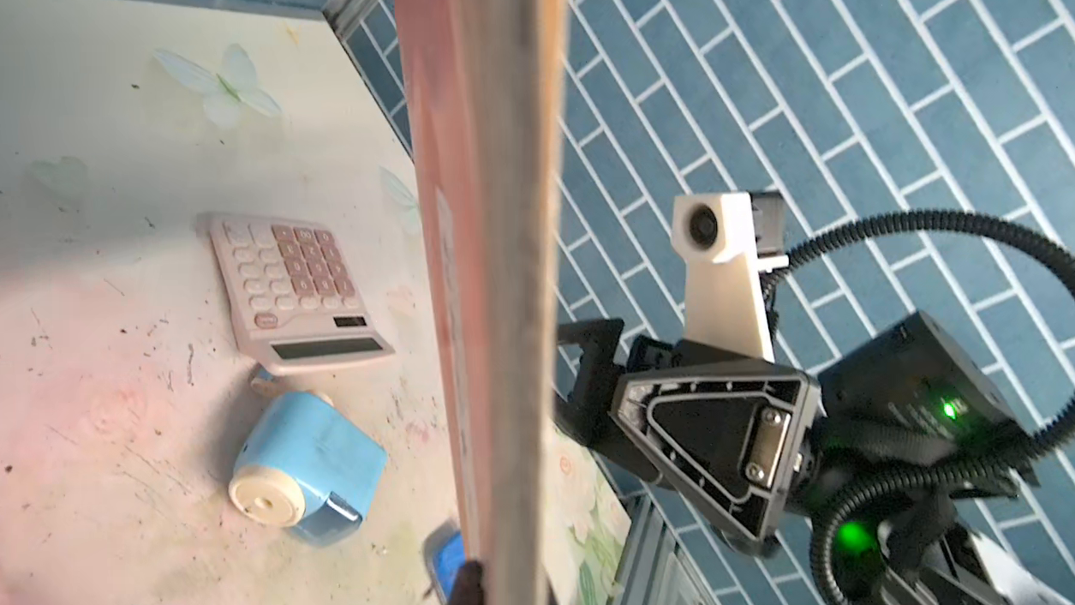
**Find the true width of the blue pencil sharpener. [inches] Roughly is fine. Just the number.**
4

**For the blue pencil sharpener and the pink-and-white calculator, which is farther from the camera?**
pink-and-white calculator

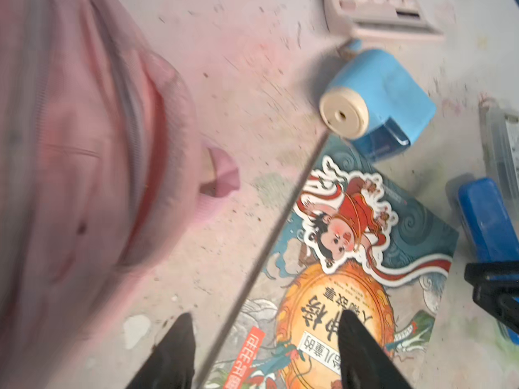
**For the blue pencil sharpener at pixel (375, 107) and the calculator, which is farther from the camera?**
calculator

